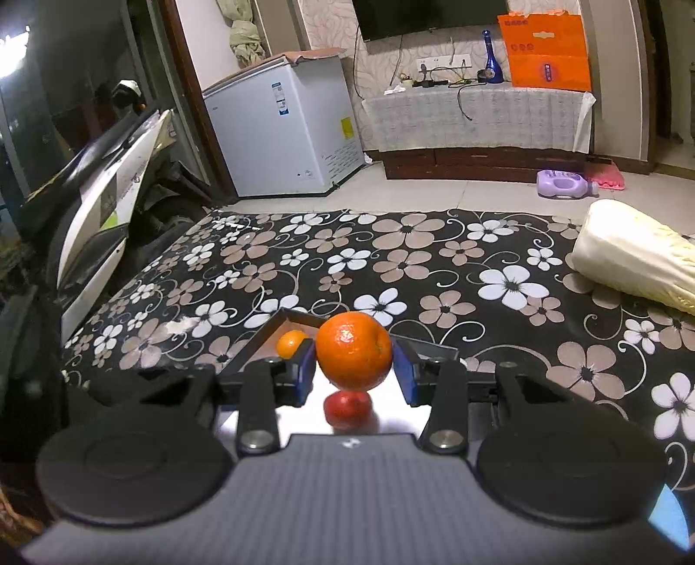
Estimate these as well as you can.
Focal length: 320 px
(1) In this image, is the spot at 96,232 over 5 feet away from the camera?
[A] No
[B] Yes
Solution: [A]
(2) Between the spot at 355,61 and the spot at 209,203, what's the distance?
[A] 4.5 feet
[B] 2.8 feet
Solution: [A]
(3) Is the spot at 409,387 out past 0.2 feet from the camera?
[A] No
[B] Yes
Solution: [B]
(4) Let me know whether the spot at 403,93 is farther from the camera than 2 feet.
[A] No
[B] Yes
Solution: [B]
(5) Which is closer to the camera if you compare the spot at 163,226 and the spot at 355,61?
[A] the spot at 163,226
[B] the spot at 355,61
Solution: [A]
